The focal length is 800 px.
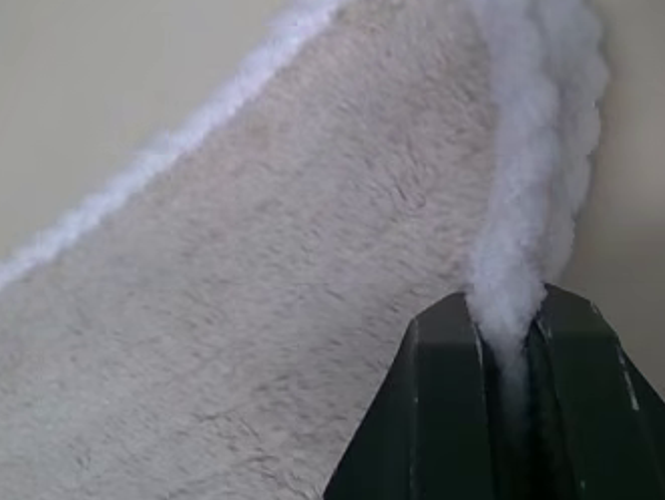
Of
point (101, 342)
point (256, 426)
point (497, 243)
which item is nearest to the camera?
point (497, 243)

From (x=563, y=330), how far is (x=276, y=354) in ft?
0.186

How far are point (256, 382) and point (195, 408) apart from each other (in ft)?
0.050

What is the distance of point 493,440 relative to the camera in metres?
0.067

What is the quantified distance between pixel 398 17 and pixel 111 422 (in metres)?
0.092

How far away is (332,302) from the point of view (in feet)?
0.385

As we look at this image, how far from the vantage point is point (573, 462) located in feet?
0.205

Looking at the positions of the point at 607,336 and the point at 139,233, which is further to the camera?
the point at 139,233

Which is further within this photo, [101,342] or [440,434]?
[101,342]

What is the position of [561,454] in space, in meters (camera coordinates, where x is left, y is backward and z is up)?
(-0.019, -0.064, -0.017)

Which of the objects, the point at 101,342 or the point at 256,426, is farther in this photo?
the point at 101,342

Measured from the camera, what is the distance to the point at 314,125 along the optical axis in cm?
12.7

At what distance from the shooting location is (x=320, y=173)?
0.407ft

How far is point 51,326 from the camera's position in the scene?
0.590ft

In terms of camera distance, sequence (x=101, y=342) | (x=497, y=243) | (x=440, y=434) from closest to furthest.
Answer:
(x=440, y=434)
(x=497, y=243)
(x=101, y=342)

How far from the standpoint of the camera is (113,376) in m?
0.157

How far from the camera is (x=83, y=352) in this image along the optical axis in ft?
0.550

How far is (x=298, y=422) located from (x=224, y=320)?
0.026 metres

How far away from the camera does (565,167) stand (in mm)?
97

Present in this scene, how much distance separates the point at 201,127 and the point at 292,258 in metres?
0.038

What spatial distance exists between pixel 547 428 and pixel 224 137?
9.2cm

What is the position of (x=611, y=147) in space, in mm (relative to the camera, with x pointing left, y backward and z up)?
(-36, -98, 13)

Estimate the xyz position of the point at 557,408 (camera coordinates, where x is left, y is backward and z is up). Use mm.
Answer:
(-20, -67, -14)
